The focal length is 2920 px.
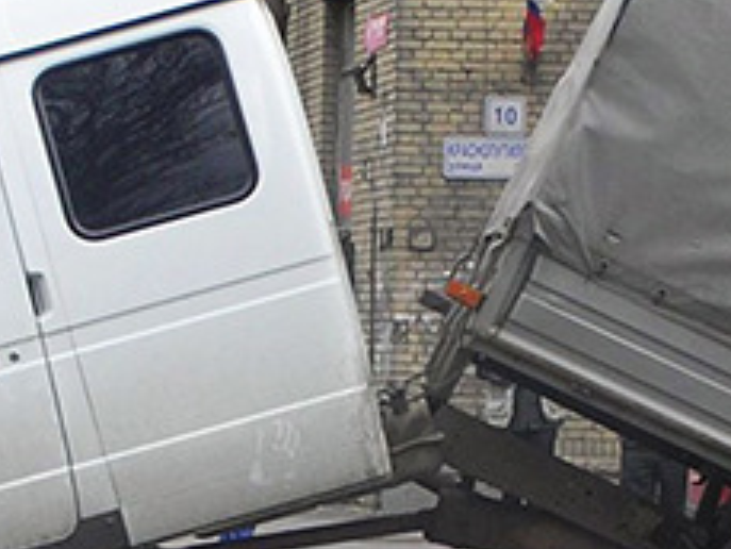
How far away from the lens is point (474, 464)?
9296 millimetres

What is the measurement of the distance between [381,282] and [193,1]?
10.7m

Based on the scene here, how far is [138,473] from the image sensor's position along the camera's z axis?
903 centimetres

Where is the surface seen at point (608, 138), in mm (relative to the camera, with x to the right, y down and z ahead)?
(735, -411, 8840)

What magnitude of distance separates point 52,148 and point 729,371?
2.18 meters

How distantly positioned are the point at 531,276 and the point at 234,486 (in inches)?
44.6

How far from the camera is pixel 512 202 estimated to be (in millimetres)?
9032

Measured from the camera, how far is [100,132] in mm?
9034

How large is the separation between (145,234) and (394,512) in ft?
4.56

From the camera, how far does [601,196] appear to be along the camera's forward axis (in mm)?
8809

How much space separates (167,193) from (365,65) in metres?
11.2

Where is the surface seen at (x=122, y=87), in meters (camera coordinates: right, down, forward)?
(-0.74, -0.57, 9.06)

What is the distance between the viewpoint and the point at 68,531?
29.7 feet

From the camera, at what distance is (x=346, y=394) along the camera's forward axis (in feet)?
29.3

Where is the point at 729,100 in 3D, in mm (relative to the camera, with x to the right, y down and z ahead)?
(1110, -531, 8889)

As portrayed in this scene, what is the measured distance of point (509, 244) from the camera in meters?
8.84

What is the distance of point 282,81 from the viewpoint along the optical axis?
8991mm

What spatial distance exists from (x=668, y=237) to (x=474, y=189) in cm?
1065
